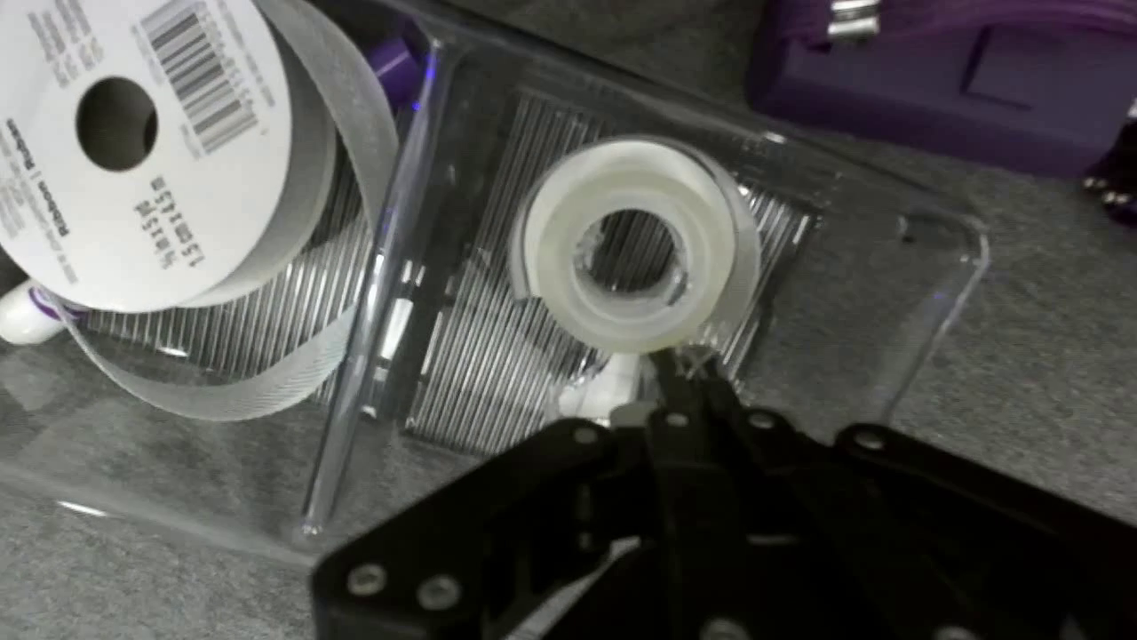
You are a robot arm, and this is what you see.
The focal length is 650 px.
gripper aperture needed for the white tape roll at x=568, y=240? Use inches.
Roughly 2.5 in.

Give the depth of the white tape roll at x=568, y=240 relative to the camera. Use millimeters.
The camera is 161 mm from the white tape roll at x=568, y=240.

